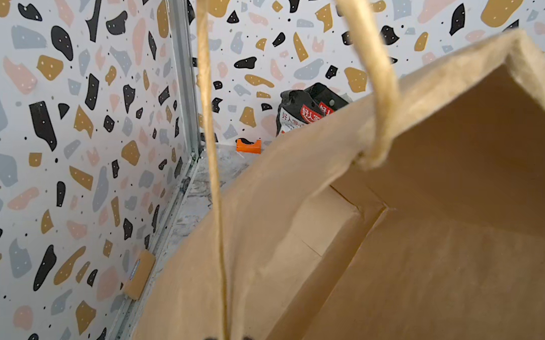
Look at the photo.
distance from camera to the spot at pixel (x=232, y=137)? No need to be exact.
33 inches
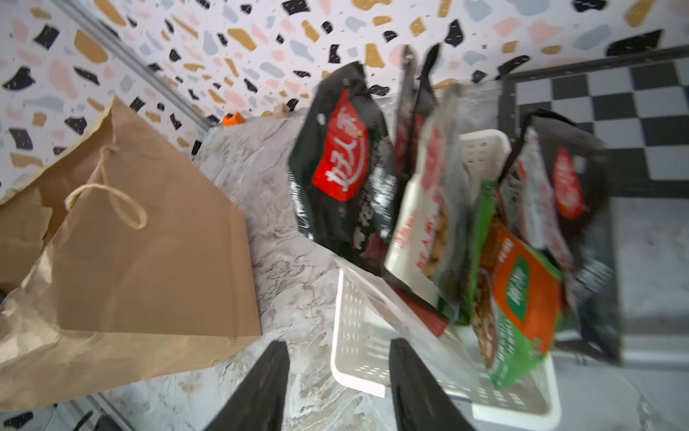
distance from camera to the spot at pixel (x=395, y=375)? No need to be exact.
3 inches
